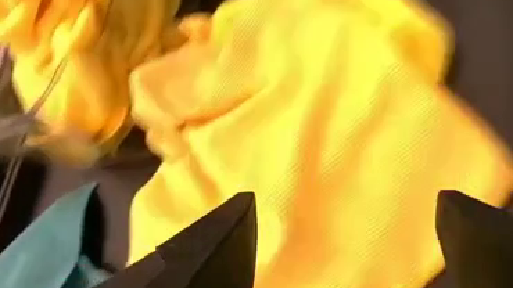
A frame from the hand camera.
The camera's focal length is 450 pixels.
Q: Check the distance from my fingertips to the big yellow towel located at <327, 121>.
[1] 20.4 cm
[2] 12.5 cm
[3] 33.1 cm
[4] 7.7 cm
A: [2]
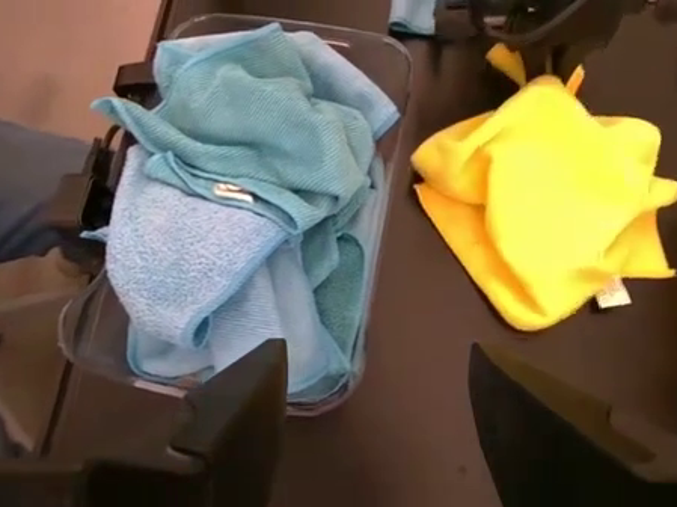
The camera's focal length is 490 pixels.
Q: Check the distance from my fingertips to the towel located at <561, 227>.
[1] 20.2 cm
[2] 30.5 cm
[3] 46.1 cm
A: [2]
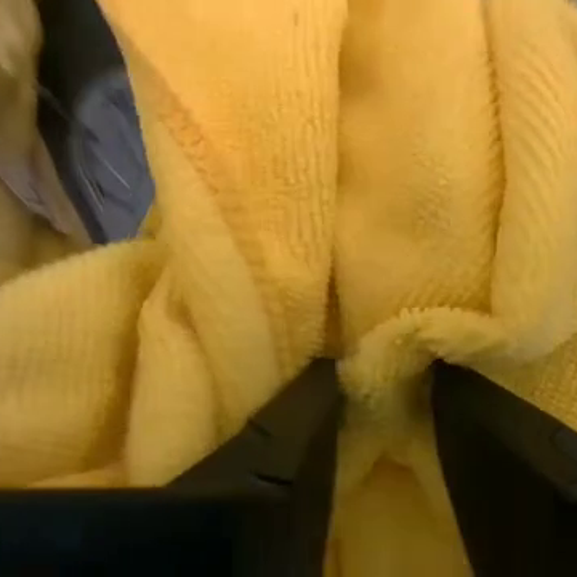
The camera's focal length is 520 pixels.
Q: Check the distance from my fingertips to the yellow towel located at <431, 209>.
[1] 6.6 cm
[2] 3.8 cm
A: [2]
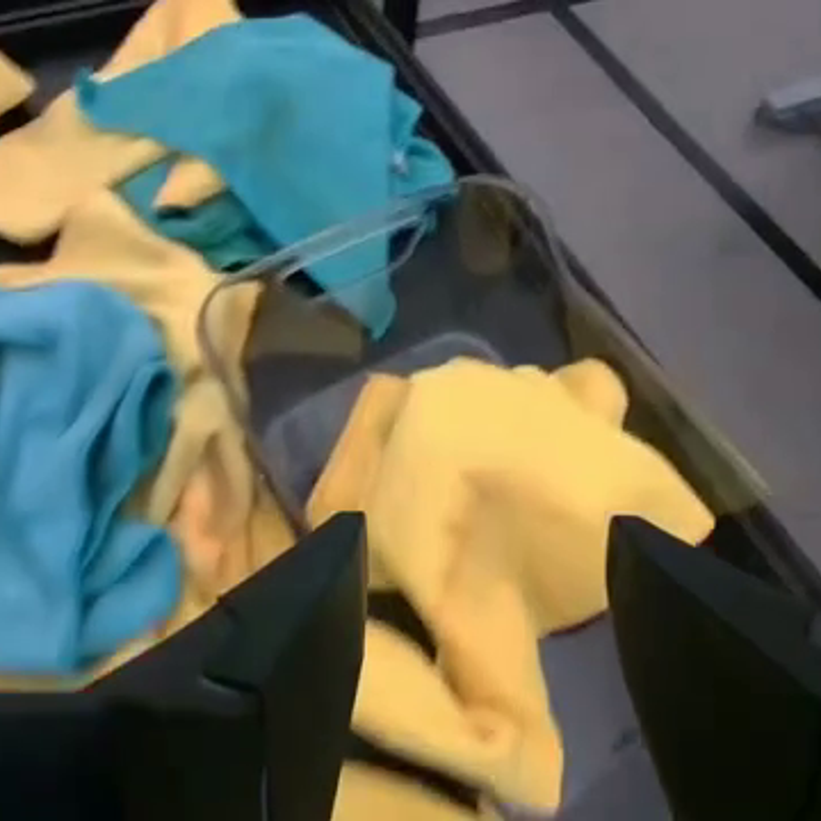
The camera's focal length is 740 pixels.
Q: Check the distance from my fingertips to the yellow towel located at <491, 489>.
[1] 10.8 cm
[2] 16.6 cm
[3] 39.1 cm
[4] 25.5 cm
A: [2]
